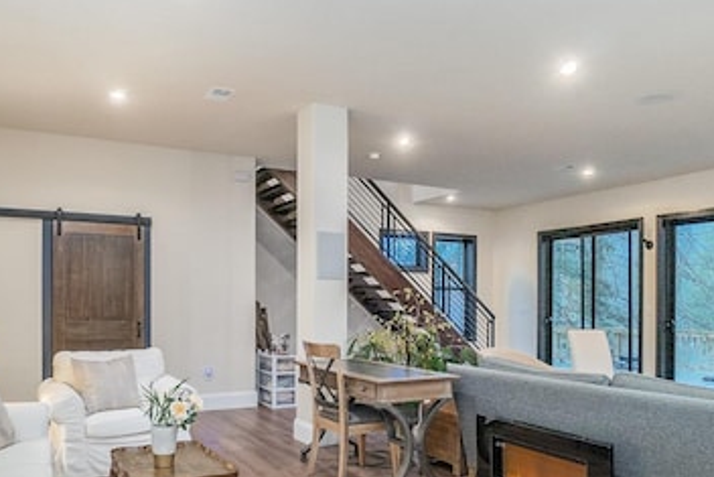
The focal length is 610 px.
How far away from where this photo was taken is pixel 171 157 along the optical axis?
21.0ft

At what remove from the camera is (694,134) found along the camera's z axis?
237 inches

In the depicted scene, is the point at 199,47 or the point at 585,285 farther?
the point at 585,285

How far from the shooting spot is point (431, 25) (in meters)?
3.62

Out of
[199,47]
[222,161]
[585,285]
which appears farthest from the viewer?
[585,285]

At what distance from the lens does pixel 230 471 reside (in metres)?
2.70

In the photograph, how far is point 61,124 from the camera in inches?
217

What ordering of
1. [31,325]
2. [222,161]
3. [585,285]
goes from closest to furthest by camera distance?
[31,325] → [222,161] → [585,285]

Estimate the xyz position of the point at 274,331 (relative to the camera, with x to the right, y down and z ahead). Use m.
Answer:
(-1.12, 1.28, 8.11)

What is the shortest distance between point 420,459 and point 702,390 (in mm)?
1709

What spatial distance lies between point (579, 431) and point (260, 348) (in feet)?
14.9

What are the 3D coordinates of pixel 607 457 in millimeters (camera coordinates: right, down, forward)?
(1192, 1051, 2867)

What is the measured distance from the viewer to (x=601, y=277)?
8.78 metres

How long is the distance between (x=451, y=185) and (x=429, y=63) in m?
4.45

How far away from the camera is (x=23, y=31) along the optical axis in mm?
3588

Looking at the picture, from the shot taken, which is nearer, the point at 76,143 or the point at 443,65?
the point at 443,65

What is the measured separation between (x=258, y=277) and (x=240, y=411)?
2.23m

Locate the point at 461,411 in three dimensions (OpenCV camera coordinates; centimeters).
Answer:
(69, 115, 399)

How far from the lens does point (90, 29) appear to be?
141 inches

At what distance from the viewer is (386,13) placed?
346 centimetres

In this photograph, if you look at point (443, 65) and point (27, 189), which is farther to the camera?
point (27, 189)

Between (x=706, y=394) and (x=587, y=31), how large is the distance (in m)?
2.13

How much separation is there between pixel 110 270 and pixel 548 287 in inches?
257
